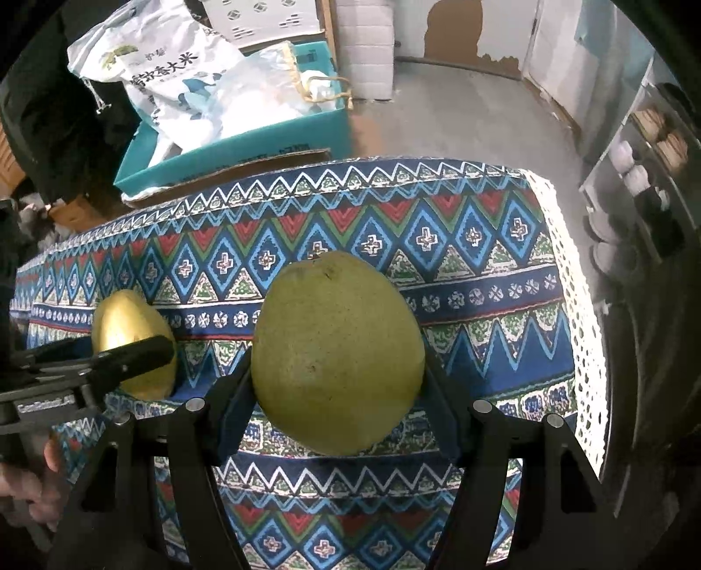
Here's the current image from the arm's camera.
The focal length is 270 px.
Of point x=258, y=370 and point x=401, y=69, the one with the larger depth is point x=401, y=69.
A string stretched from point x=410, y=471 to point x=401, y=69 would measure 1392 mm.
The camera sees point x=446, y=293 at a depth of 162 mm.
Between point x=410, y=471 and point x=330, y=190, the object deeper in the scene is point x=330, y=190.
